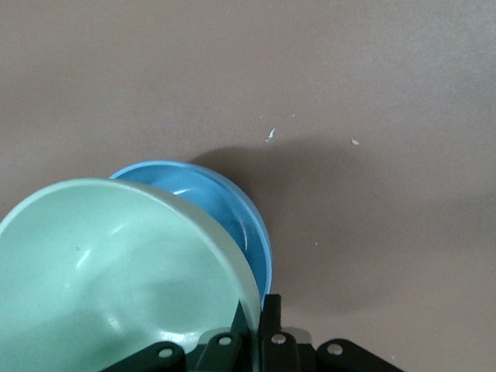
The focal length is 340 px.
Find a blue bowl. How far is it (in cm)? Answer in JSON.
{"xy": [197, 183], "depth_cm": 22.3}
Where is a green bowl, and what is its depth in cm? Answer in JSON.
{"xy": [116, 267], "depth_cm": 18.7}
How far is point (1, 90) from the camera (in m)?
0.273
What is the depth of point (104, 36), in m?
0.247
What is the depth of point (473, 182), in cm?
22.2
